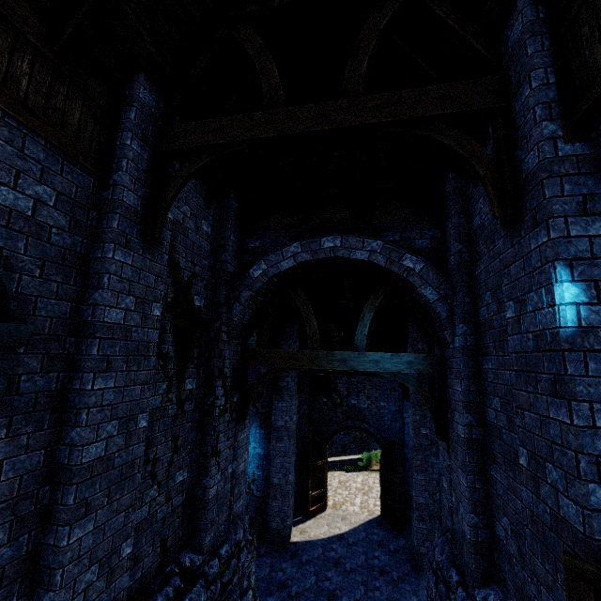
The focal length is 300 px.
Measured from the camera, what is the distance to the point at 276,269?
6371 millimetres

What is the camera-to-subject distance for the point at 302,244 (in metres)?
6.35

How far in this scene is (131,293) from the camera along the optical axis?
3811 mm

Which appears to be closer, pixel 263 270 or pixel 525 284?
pixel 525 284

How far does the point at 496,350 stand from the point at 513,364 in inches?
49.2

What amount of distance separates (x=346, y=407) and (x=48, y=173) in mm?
13953

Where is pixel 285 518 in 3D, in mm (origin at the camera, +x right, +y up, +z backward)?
(-573, -8072, -11109)

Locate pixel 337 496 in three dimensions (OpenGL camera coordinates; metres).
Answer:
(1.87, -9.90, -15.19)

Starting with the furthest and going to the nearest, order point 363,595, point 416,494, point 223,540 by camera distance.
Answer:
point 416,494
point 363,595
point 223,540

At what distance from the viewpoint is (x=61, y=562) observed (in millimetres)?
2945

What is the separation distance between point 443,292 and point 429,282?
31 centimetres

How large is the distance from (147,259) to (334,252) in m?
3.50

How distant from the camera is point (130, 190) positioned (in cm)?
380

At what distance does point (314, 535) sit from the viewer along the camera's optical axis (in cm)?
1173

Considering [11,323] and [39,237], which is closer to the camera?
[11,323]

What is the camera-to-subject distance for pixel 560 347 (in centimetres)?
242

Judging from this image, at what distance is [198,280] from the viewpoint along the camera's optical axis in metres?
5.84

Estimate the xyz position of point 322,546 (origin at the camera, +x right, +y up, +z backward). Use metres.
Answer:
(0.82, -9.07, -11.10)

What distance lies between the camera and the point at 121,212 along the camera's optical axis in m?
3.66

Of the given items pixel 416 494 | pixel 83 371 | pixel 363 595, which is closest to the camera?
pixel 83 371

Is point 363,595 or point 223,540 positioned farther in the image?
point 363,595

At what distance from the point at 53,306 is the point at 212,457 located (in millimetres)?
4061

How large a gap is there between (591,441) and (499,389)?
2.15 meters
